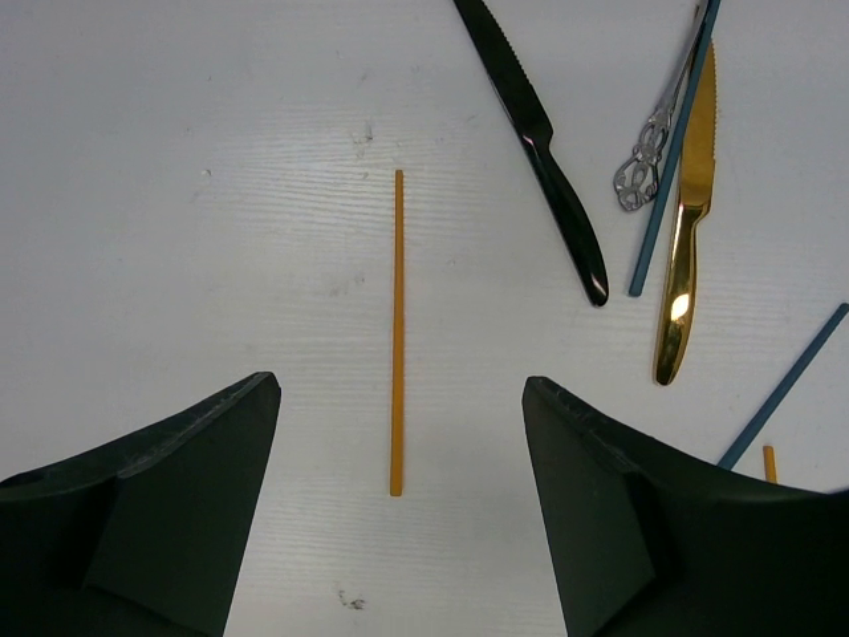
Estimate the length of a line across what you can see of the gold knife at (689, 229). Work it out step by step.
Real size ≈ 19.5 cm
Edges: (669, 384), (713, 46)
Apparent size = sqrt((713 - 669)^2 + (384 - 46)^2) = 341 px
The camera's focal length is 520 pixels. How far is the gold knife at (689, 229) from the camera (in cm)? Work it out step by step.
Distance = focal length * real size / apparent size = 520 * 19.5 / 341 = 29.7 cm
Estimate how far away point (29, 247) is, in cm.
30.3
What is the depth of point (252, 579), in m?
0.307
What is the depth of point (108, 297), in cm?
30.3
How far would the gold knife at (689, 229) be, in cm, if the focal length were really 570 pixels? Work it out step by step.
Distance = focal length * real size / apparent size = 570 * 19.5 / 341 = 32.6 cm
